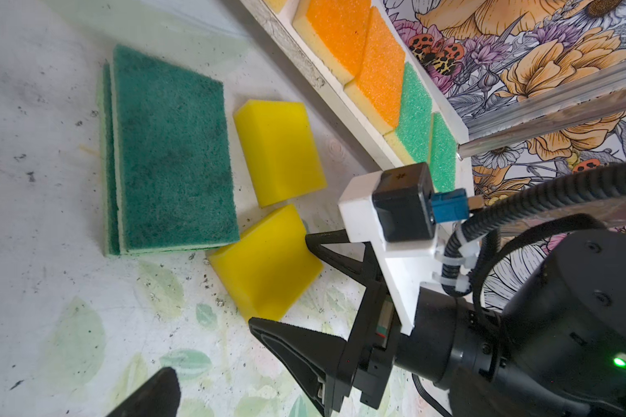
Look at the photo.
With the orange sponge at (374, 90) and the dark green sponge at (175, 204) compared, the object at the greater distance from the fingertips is the orange sponge.
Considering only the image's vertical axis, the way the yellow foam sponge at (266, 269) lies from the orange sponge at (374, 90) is down.
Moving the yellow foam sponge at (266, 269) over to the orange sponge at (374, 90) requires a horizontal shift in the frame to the right.
